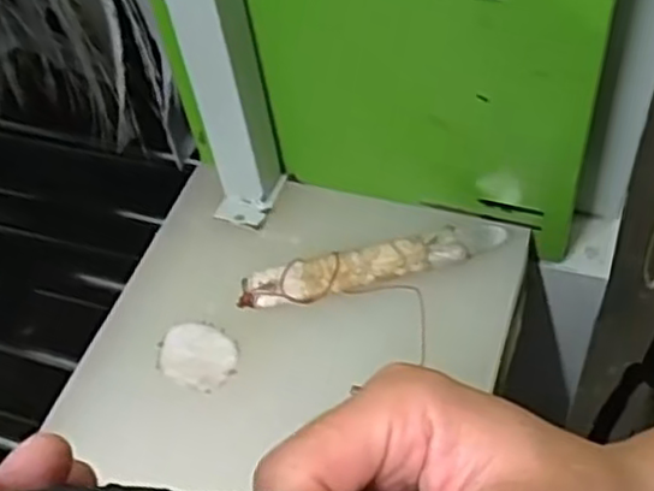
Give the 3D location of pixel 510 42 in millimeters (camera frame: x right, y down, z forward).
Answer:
(94, -104, 424)

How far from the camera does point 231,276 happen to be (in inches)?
20.91

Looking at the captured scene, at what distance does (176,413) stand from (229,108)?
0.590ft

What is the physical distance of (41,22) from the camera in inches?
22.46

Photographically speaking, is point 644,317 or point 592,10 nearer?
point 592,10

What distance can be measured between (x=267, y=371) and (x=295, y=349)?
2.0cm

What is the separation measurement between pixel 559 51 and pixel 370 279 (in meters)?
0.173

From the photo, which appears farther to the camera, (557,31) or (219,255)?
(219,255)

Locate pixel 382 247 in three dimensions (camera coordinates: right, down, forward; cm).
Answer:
(3.5, 0.1, 51.3)

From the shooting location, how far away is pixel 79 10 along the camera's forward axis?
1.796ft

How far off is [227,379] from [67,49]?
0.253 metres

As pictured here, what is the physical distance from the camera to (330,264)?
511 millimetres

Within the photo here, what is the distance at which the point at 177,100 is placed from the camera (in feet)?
1.829

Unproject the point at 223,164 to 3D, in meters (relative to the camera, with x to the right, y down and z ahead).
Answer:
(-0.067, -0.052, 0.541)

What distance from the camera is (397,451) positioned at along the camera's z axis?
0.758ft

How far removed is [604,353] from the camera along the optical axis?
4.206 feet

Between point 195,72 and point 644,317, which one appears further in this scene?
point 644,317

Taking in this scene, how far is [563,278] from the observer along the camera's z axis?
1.802 feet

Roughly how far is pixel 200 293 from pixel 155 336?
0.040 meters

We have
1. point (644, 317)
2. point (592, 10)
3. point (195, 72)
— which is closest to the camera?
point (592, 10)

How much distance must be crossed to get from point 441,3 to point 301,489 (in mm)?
285

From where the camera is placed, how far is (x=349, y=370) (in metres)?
0.484

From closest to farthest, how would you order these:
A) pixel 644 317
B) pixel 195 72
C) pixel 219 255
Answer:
pixel 195 72 → pixel 219 255 → pixel 644 317
